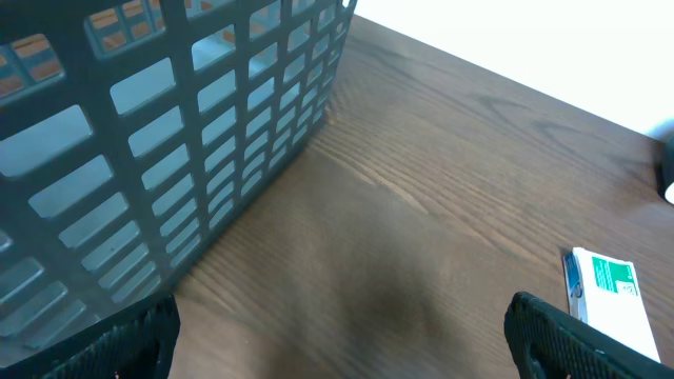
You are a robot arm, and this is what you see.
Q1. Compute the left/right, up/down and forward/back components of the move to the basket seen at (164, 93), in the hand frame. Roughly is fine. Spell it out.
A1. Left seven centimetres; up five centimetres; forward six centimetres.

